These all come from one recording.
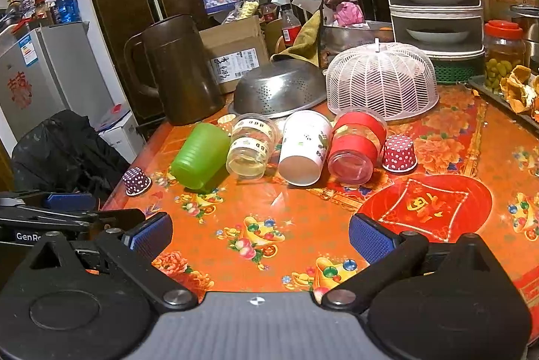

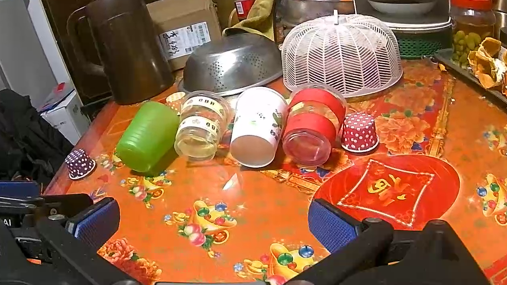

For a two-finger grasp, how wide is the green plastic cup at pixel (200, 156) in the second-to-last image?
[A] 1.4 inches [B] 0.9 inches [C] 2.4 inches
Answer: C
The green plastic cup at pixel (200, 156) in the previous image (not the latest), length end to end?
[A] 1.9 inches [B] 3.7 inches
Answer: B
